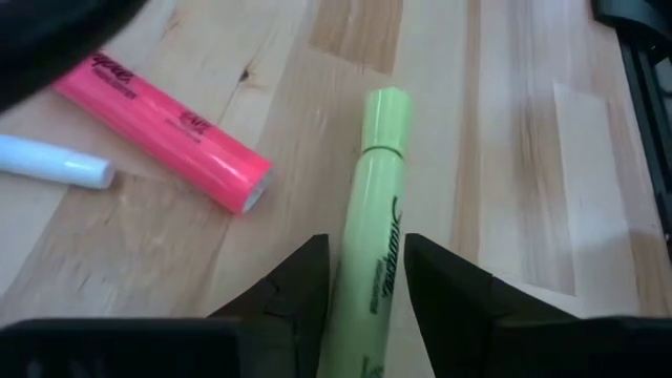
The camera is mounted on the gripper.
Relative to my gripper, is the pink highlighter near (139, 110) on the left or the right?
From what I can see, left.

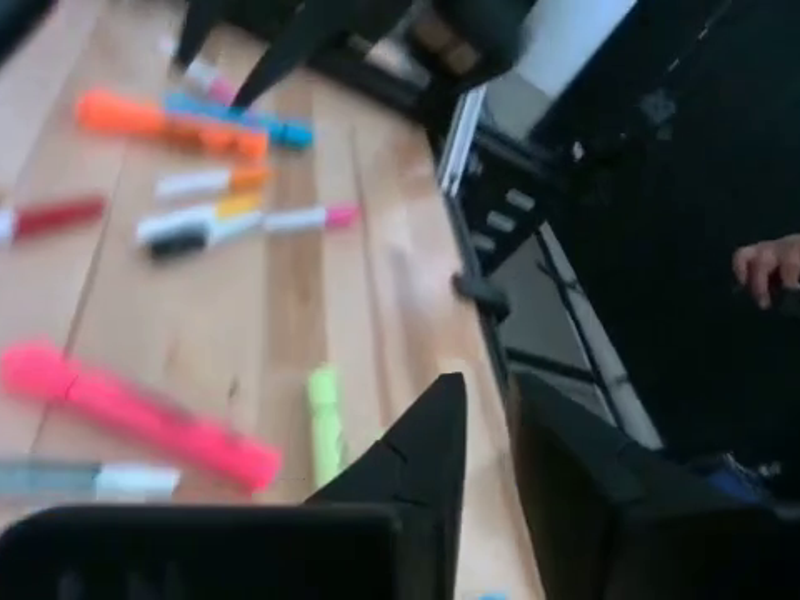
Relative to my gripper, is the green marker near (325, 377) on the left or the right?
From what I can see, left.

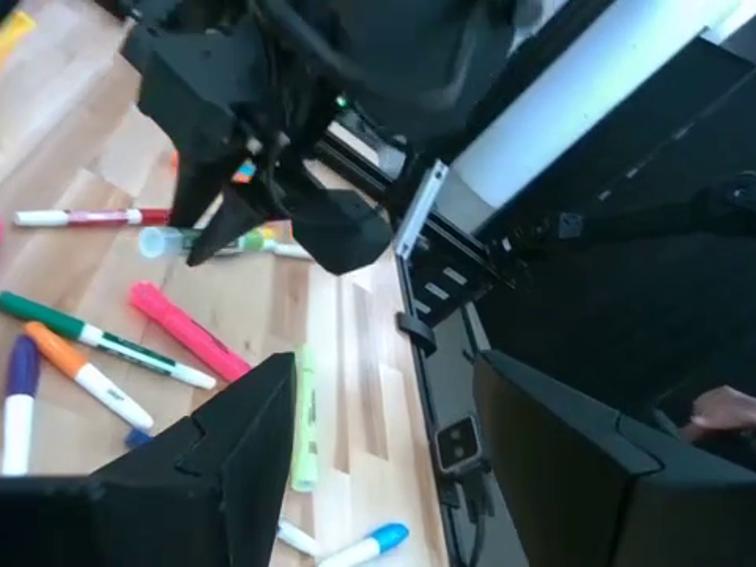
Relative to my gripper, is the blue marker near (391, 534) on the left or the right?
From what I can see, right.

